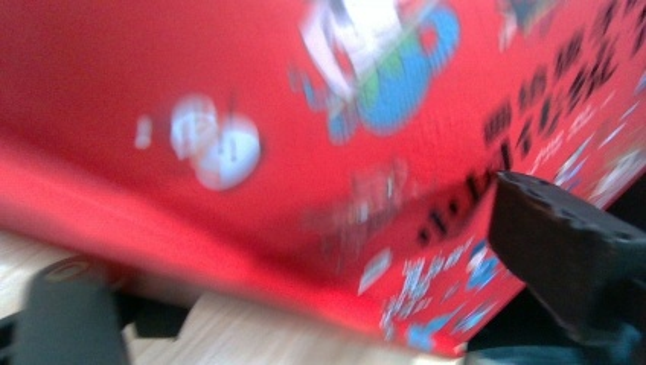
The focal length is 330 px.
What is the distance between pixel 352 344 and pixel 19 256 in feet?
0.56

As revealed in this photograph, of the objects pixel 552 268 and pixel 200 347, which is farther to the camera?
pixel 200 347

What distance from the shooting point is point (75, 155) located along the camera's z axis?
0.163ft

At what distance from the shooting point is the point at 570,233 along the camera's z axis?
0.206 feet

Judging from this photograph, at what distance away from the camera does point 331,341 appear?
19.4 centimetres

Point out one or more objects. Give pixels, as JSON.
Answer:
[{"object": "blurred red cover", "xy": [305, 120]}]

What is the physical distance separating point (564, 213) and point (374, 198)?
3.9 centimetres

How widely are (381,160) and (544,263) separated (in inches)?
1.63

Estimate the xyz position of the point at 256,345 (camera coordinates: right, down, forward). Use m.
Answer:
(-0.033, 0.080, 0.162)

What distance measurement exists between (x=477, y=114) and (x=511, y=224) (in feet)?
0.10

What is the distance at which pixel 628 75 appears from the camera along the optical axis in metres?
0.12

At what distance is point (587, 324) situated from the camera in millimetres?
61

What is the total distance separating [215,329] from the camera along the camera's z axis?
0.15 m

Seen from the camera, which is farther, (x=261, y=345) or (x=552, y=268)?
(x=261, y=345)

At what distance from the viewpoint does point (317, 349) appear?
18.6 cm

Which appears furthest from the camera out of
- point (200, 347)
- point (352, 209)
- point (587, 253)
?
point (200, 347)

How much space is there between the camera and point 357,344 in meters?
0.21

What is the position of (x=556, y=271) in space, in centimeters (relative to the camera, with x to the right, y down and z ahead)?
(4.8, 1.8, 6.7)
